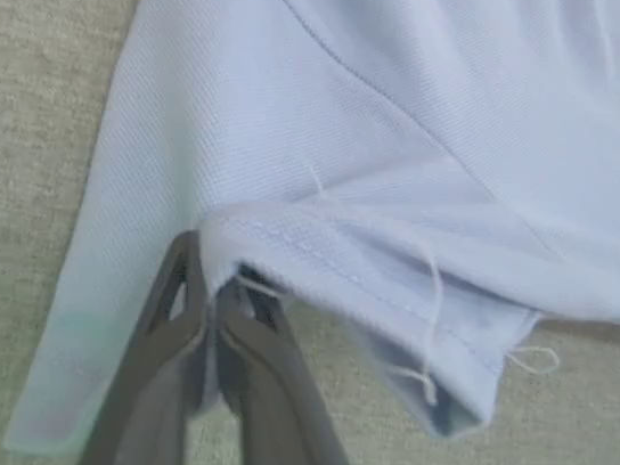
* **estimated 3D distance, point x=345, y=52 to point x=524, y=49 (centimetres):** 8
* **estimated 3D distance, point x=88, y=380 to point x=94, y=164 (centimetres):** 5
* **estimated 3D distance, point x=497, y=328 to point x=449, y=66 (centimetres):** 8
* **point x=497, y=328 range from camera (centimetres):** 18
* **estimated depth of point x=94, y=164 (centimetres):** 13
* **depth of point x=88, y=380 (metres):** 0.12
